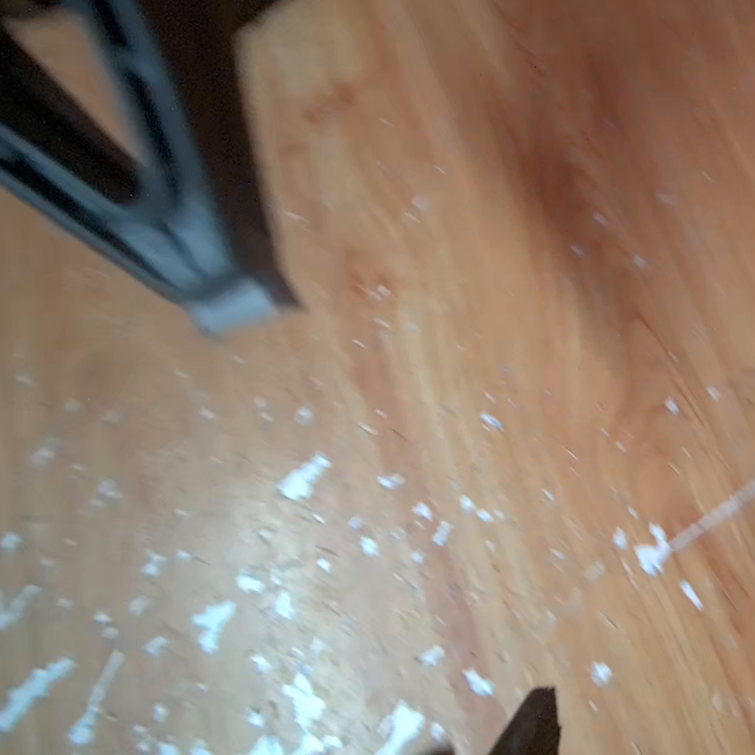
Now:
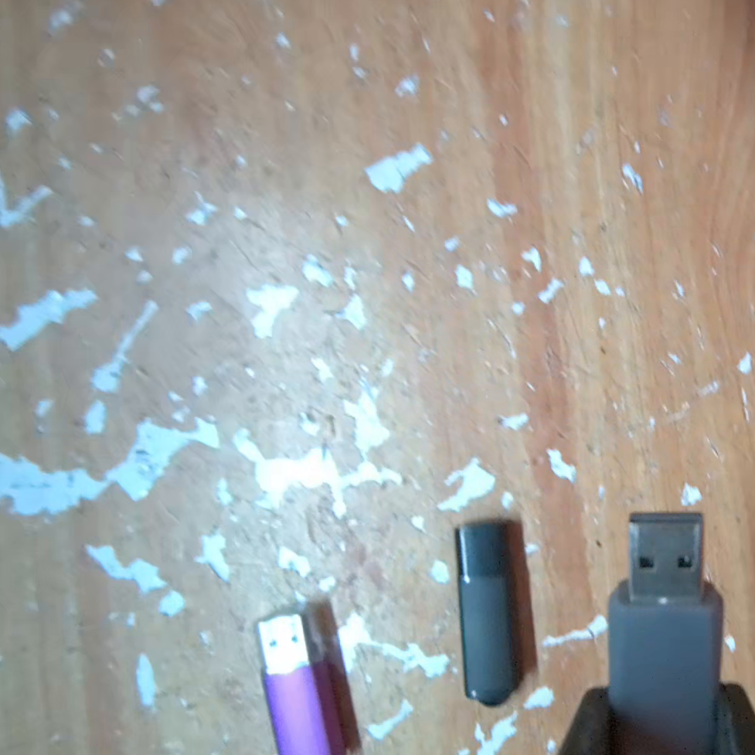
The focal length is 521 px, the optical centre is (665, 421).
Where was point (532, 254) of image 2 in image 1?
[421, 508]
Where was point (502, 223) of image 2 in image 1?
[393, 492]
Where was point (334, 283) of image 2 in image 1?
[264, 586]
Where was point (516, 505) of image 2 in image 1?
[446, 734]
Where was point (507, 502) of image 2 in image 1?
[437, 733]
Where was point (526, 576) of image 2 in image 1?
out of view
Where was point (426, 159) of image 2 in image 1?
[325, 463]
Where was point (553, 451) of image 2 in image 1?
[469, 671]
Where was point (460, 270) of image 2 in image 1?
[365, 541]
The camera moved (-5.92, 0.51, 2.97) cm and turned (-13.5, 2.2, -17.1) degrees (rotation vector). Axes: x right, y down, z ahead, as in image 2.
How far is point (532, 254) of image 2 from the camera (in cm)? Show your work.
Same point in image 1: (421, 508)
Lens distortion: small, but non-square pixels can throw off triangulation
Depth by eye ≈ 17.3 cm
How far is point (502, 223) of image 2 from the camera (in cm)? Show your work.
Same point in image 1: (393, 492)
Lens distortion: small, but non-square pixels can throw off triangulation
Depth by eye ≈ 17.1 cm
